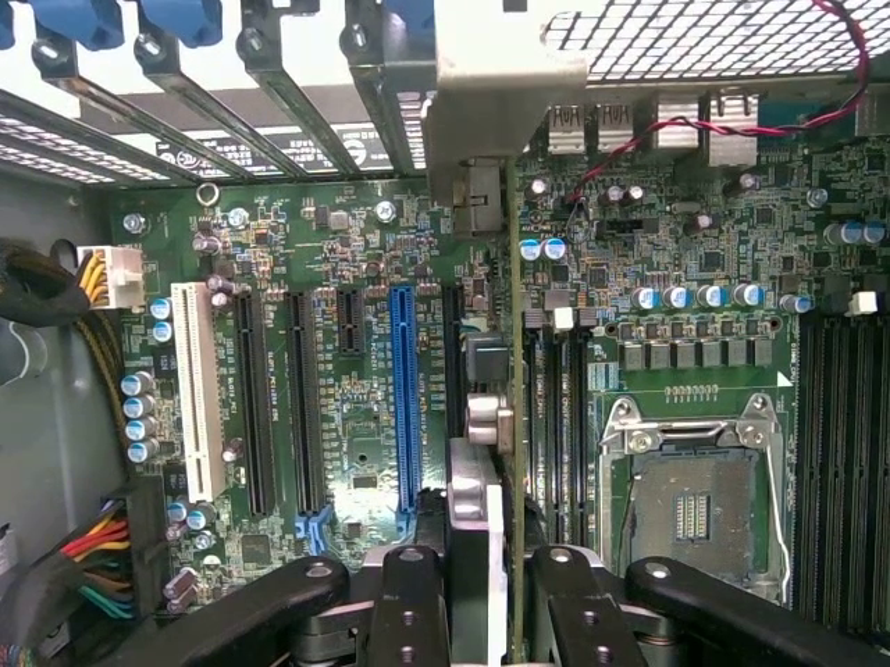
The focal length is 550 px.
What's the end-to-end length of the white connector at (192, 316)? It comes to about 3.3 inches.
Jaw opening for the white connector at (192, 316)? The white connector at (192, 316): about 0.5 inches.
